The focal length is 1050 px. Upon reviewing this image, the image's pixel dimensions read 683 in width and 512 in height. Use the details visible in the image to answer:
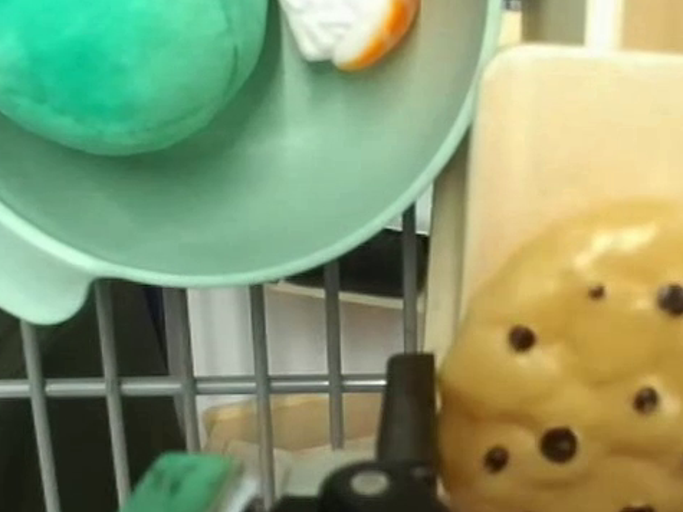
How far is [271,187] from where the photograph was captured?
250 mm

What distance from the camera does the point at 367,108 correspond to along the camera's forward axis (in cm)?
24.6

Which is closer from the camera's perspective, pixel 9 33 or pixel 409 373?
pixel 409 373

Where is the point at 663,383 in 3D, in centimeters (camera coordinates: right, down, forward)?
(4.6, 1.8, 14.8)

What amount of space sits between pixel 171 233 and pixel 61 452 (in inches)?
3.89

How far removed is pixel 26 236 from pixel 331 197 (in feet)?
0.209

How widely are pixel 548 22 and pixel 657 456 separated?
0.083m

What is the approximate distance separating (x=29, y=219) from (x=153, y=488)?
0.376ft

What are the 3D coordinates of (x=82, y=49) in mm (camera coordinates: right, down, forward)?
(-45, -36, 195)

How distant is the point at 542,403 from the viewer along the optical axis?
150 mm

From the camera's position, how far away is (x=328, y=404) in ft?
0.960

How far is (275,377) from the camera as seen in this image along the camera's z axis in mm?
290

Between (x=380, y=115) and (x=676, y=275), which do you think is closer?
(x=676, y=275)

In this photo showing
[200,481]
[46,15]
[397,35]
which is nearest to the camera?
[200,481]

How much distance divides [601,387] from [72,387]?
0.177 m

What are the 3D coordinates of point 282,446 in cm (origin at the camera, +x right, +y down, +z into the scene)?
(-1.6, 5.4, 30.1)

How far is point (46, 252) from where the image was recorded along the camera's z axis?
0.721 feet

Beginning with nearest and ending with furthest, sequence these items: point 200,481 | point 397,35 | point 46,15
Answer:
point 200,481, point 46,15, point 397,35

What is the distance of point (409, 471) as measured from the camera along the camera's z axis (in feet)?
0.408

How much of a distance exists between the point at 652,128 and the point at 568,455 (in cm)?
4.9

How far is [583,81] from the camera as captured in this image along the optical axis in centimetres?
14.8

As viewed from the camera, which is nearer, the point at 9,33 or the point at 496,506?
the point at 496,506

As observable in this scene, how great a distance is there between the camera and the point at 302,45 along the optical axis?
0.740 ft
